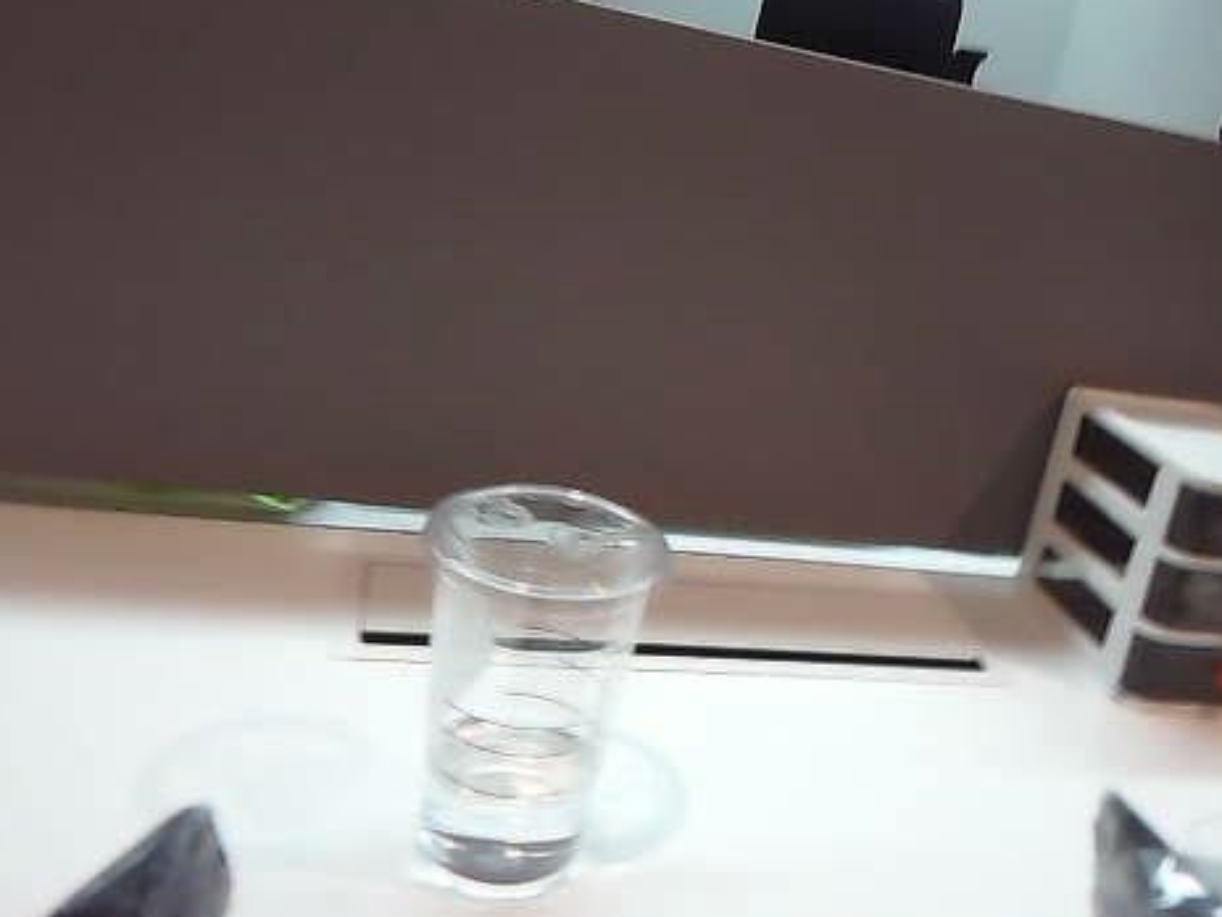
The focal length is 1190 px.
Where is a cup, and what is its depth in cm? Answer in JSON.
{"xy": [535, 689], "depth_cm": 44.4}
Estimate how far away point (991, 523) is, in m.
0.853
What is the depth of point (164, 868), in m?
0.085
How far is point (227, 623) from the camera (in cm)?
62.0
